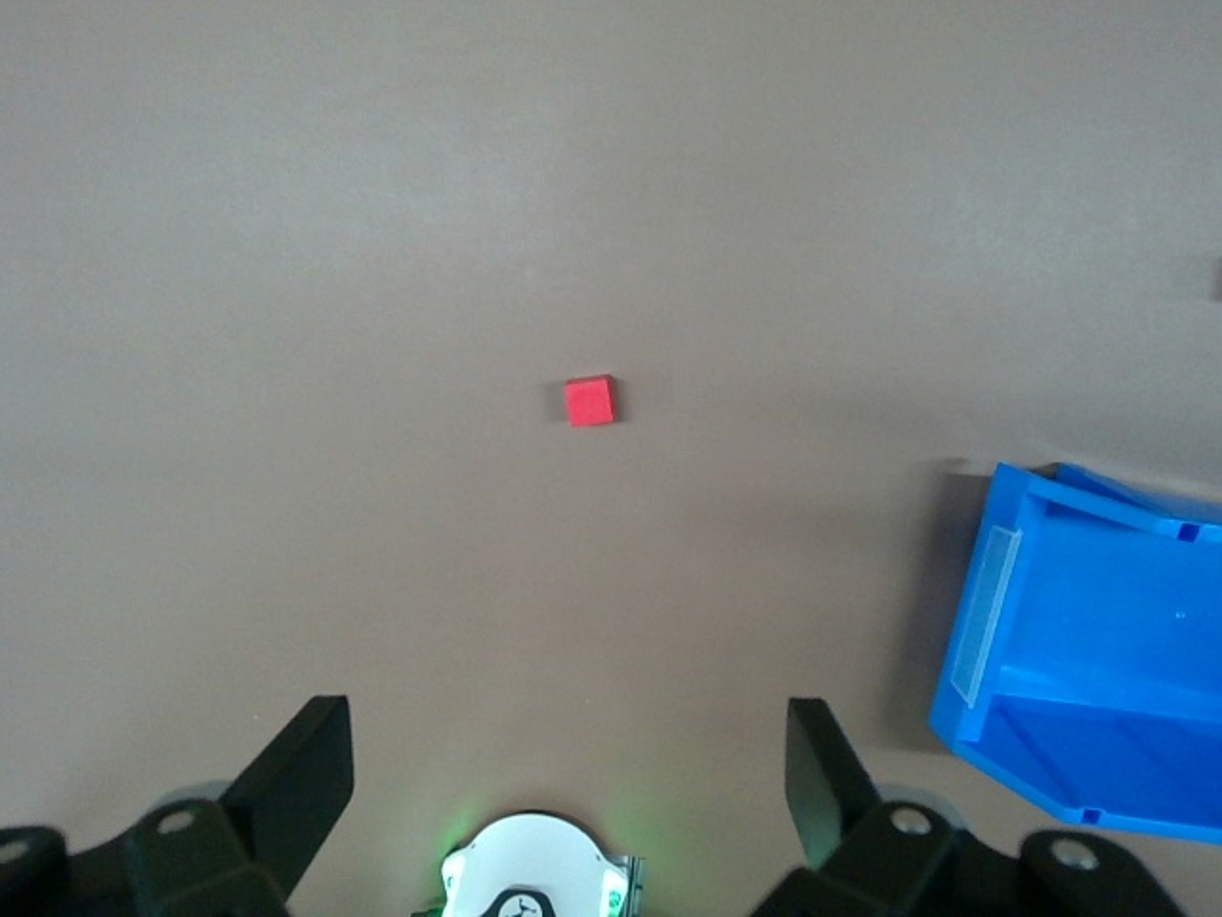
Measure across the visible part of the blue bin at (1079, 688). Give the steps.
Physical size ≈ 25.3 cm
Opposite edges: (1070, 820), (1117, 481)
Size in pixels = √((1117 - 1070)² + (820 - 481)²) = 342 px
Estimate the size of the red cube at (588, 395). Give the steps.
Physical size ≈ 3.9 cm
Opposite edges: (587, 377), (592, 424)
Size in pixels = √((592 - 587)² + (424 - 377)²) = 47 px
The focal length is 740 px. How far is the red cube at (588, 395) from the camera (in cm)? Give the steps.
Depth = focal length × physical size / size in pixels = 740 × 3.9 / 47 = 61.4 cm
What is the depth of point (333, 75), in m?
0.585
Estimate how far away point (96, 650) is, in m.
0.717
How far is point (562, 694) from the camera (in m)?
0.696
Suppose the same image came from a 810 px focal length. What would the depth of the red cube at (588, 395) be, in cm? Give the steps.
Depth = focal length × physical size / size in pixels = 810 × 3.9 / 47 = 67.2 cm
